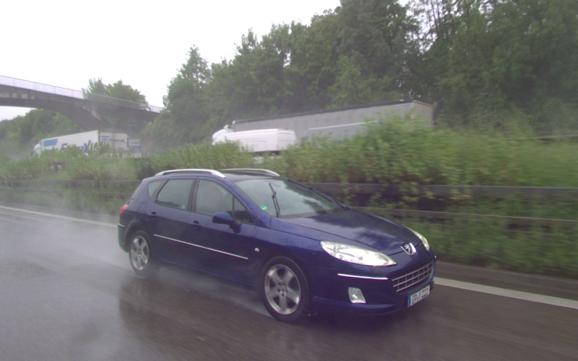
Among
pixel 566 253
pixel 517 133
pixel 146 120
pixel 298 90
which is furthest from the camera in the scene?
pixel 146 120

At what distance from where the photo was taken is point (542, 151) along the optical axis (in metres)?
6.33

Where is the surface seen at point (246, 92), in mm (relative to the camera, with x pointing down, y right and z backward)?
(-9312, -4669, -43315)

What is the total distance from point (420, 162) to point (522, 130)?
6.45ft

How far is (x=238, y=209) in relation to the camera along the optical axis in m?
6.37

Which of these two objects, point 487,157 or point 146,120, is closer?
point 487,157

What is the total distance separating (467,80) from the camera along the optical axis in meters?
29.7

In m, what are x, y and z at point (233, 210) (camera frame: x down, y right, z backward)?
(0.45, -0.89, -6.32)

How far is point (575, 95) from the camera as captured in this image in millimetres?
26409

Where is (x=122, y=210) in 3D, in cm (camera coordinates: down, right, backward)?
(40, -231, -551)

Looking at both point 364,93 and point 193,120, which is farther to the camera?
point 193,120

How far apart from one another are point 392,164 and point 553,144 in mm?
2695

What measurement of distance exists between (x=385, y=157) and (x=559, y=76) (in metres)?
25.6

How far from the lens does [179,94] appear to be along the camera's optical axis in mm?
53384

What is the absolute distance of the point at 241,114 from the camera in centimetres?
4726

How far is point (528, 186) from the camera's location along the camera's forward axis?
6465 mm

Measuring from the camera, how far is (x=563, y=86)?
26.1 metres

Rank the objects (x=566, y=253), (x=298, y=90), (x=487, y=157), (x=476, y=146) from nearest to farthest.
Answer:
(x=566, y=253) < (x=487, y=157) < (x=476, y=146) < (x=298, y=90)

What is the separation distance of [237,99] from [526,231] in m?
40.8

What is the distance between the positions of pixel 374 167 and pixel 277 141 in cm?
1374

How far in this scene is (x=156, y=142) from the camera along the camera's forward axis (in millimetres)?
58745

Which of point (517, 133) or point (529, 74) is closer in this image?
point (517, 133)

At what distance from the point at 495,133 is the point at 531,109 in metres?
24.3
